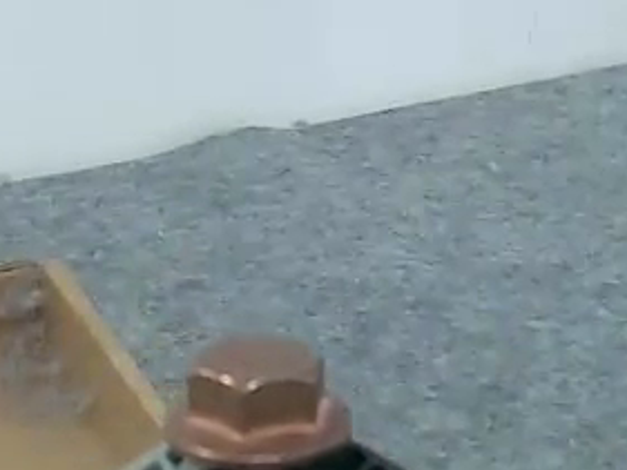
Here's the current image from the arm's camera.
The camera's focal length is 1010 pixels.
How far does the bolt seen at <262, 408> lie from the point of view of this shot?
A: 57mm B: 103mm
B

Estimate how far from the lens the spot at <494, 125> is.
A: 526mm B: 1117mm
A

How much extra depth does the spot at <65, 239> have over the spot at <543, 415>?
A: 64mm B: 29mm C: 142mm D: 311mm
A

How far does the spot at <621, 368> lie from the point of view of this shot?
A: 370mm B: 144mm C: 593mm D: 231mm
A

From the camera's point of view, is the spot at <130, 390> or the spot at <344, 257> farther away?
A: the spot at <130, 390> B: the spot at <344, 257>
B

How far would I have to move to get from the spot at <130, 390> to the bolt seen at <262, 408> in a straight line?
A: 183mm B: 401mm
A

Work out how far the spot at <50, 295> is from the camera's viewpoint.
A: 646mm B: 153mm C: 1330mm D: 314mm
D

